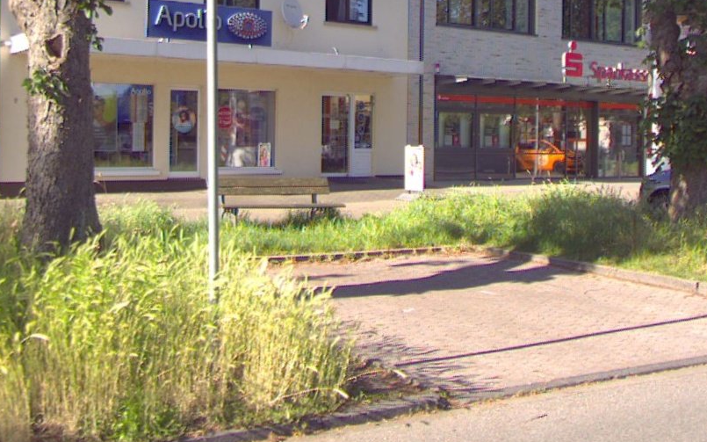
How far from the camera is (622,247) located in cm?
1048

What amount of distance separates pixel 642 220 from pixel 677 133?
1.10 meters

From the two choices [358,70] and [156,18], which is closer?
[156,18]

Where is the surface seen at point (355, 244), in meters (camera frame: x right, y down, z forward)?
(0.01, 0.28, 11.14)

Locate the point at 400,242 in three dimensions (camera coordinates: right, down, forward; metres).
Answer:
(0.60, 0.25, 11.39)

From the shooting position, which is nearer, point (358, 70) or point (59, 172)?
point (59, 172)

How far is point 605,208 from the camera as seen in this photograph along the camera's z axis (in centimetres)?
1125

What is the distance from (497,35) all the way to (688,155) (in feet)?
52.1

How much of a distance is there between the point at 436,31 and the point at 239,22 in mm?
7411

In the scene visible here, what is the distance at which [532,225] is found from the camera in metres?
11.6

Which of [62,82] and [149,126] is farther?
[149,126]

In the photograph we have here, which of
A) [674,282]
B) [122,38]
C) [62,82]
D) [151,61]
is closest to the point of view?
[62,82]

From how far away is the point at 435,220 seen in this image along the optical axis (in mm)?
12341

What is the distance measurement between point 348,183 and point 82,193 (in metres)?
14.0

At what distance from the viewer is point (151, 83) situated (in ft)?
64.6

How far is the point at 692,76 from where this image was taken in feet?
35.8

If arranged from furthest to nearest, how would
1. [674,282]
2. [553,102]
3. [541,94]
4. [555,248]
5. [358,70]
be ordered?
1. [553,102]
2. [541,94]
3. [358,70]
4. [555,248]
5. [674,282]

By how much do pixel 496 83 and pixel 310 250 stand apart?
16.9 meters

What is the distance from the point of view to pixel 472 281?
30.0ft

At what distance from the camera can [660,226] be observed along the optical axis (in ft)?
35.2

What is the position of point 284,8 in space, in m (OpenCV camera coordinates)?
(-1.73, -5.07, 21.08)

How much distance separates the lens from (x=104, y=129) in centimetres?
1958

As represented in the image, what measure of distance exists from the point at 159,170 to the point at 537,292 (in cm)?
1296
